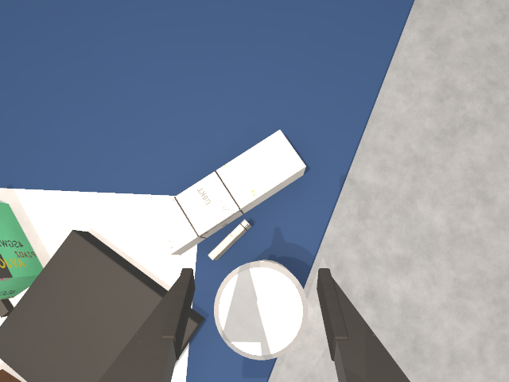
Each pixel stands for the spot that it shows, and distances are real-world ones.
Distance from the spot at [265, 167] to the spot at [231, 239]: 8 centimeters
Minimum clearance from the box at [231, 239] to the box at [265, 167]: 1 centimeter
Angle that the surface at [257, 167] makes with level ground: 0 deg
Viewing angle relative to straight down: 11 deg
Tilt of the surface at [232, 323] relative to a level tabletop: 0 deg
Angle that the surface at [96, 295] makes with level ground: 0 deg
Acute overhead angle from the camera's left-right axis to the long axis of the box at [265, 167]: 33 deg
